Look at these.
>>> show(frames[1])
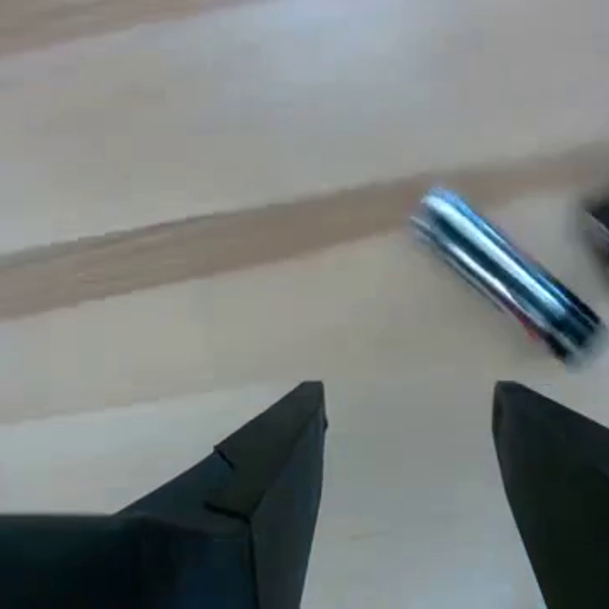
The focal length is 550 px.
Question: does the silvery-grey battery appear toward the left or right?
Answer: right

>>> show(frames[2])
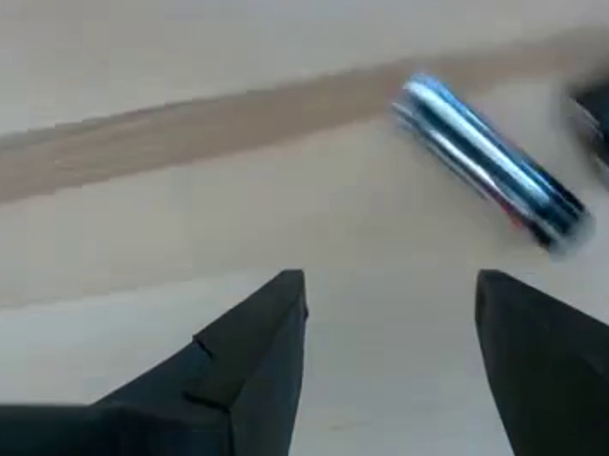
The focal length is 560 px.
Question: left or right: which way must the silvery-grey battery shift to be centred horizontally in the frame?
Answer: left

